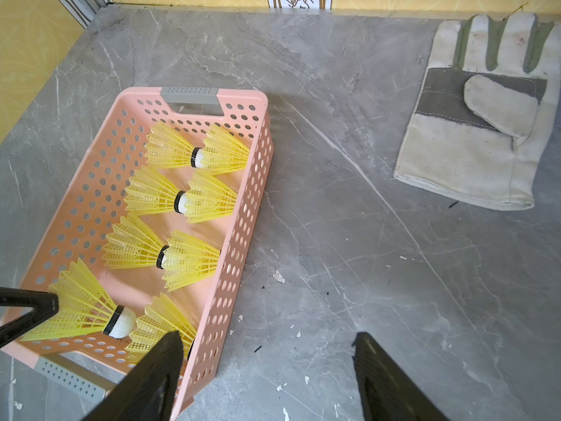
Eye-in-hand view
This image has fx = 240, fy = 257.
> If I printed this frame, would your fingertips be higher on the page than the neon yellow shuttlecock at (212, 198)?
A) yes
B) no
B) no
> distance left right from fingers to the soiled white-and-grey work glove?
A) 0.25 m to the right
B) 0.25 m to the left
A) 0.25 m to the right
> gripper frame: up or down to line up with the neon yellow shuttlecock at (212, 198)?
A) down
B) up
A) down
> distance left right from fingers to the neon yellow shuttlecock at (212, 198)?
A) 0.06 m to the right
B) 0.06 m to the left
B) 0.06 m to the left
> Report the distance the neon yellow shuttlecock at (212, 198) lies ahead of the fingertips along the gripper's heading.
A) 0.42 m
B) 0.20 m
B) 0.20 m
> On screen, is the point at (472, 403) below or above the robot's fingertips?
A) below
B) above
A) below
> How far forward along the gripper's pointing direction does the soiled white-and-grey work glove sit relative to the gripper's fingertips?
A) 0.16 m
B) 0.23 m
B) 0.23 m
